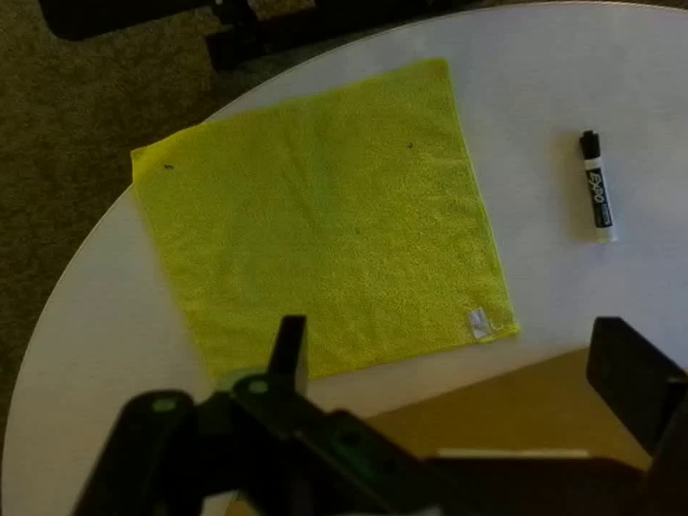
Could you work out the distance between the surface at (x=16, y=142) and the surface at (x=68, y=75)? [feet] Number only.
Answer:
0.7
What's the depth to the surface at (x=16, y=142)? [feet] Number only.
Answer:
4.5
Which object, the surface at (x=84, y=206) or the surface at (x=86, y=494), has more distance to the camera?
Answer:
surface at (x=84, y=206)
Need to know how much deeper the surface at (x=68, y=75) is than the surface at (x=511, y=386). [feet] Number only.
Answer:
2.3
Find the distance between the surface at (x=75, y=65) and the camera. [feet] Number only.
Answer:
4.3
